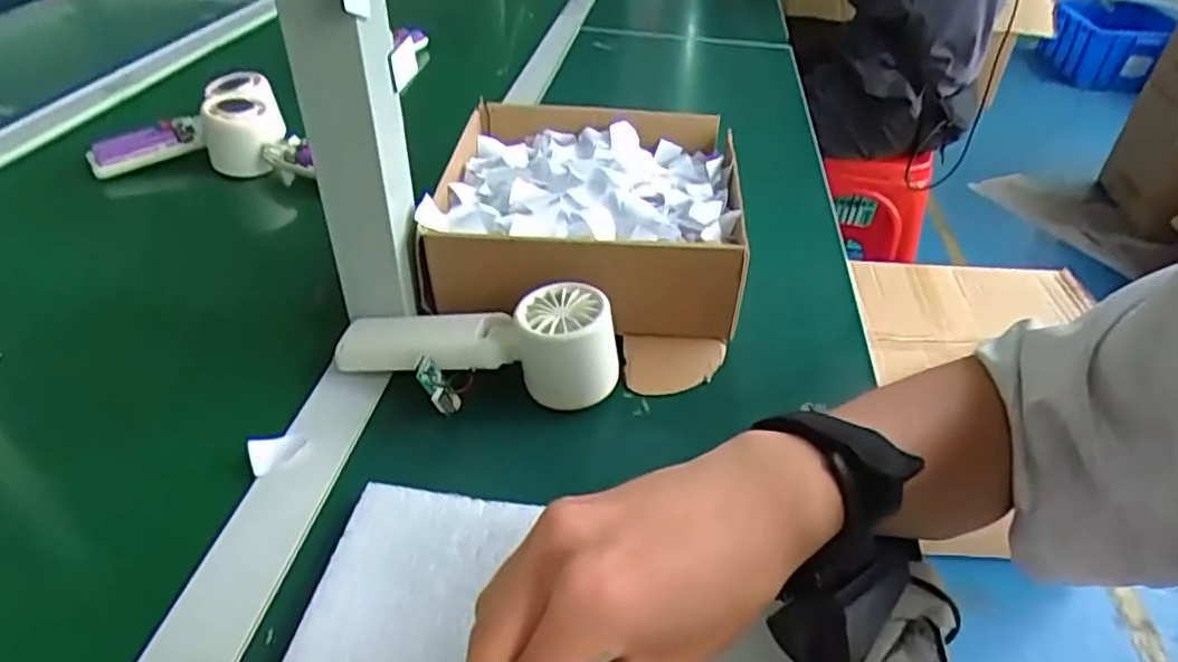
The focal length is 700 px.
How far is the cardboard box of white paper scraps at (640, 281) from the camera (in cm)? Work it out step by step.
Endpoints: (416, 247), (749, 247)
Actual size ≈ 25.0 cm
Apparent size = 749 − 416 = 333 px
Distance from the camera = focal length × actual size ÷ apparent size = 700 × 25.0 ÷ 333 = 52.6 cm
